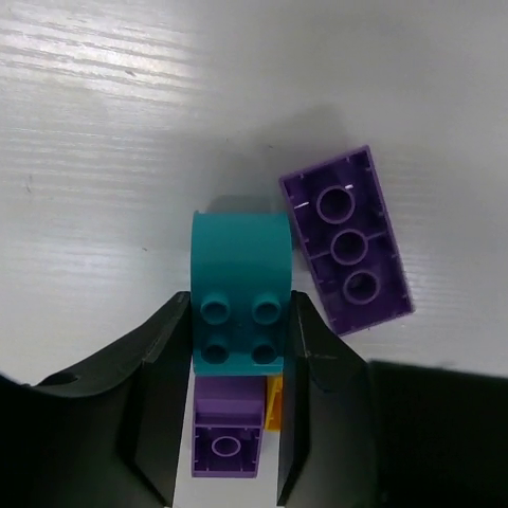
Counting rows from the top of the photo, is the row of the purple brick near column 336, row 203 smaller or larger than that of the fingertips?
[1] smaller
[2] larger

1

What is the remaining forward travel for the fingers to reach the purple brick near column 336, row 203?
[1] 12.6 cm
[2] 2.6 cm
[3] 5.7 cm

2

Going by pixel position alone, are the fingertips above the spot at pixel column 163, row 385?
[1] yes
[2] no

1

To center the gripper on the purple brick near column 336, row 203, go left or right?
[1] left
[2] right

2

